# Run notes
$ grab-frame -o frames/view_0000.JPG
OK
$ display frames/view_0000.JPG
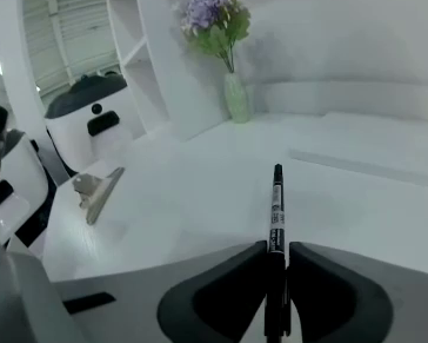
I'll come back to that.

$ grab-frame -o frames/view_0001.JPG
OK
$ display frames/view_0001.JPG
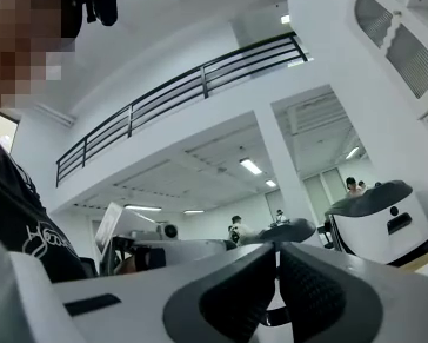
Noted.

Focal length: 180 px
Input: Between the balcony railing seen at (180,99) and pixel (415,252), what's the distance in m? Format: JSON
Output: {"answer_m": 3.457}
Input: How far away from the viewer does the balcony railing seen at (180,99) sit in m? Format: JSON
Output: {"answer_m": 3.022}
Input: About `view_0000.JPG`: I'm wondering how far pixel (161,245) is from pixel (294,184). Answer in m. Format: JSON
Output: {"answer_m": 0.172}
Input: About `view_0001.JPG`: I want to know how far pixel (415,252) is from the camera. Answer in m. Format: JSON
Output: {"answer_m": 0.519}
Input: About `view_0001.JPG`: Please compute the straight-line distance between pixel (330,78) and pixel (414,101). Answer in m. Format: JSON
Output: {"answer_m": 1.626}
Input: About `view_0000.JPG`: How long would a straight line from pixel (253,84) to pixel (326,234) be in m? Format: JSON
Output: {"answer_m": 0.463}
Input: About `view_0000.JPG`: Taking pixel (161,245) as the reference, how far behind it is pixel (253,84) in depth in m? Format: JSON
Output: {"answer_m": 0.269}
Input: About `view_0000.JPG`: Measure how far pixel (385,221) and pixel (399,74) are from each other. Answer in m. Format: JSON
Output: {"answer_m": 0.303}
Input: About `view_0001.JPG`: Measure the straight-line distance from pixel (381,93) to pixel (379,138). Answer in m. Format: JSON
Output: {"answer_m": 0.431}
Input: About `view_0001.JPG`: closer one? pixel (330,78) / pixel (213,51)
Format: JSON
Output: {"answer": "pixel (330,78)"}
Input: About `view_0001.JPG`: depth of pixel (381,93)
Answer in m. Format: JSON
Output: {"answer_m": 0.820}
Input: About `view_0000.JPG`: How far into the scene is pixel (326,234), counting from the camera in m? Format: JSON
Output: {"answer_m": 0.134}
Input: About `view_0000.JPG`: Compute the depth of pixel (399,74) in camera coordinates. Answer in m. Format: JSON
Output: {"answer_m": 0.180}
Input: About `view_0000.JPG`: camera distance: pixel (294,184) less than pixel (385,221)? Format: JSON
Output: {"answer": false}
